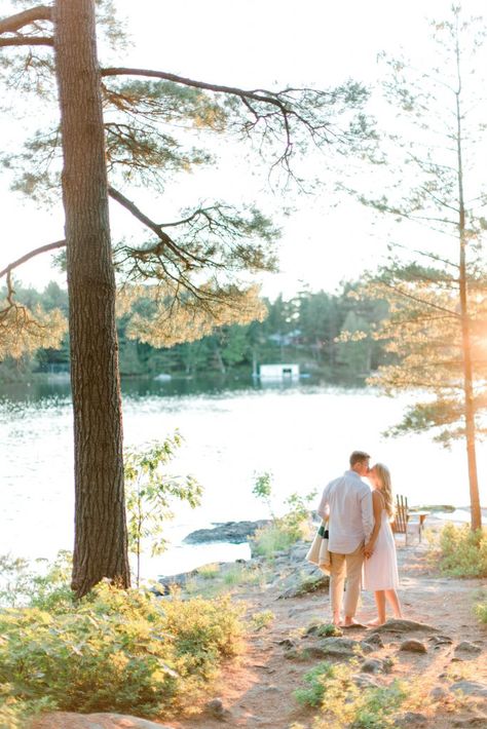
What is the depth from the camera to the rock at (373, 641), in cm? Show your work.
Edge pixels: (361, 643), (383, 643)
Physical size across the line of sight ≈ 16.6 cm
Size in the image = 383 − 361 = 22 px
Focal length ≈ 800 px
Depth = focal length × physical size / size in the image = 800 × 16.6 / 22 = 603.6 cm
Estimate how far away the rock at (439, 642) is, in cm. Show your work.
Edge pixels: (430, 642), (451, 639)
Physical size across the line of sight ≈ 16.9 cm
Size in the image = √((451 − 430)² + (642 − 639)²) = 21 px
Depth = focal length × physical size / size in the image = 800 × 16.9 / 21 = 643.8 cm
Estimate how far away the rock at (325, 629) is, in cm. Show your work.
Edge pixels: (305, 631), (342, 631)
Physical size across the line of sight ≈ 28.8 cm
Size in the image = 342 − 305 = 37 px
Depth = focal length × physical size / size in the image = 800 × 28.8 / 37 = 622.7 cm
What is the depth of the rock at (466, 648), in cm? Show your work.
Edge pixels: (455, 646), (481, 650)
Physical size across the line of sight ≈ 19.9 cm
Size in the image = √((481 − 455)² + (650 − 646)²) = 26 px
Depth = focal length × physical size / size in the image = 800 × 19.9 / 26 = 612.3 cm
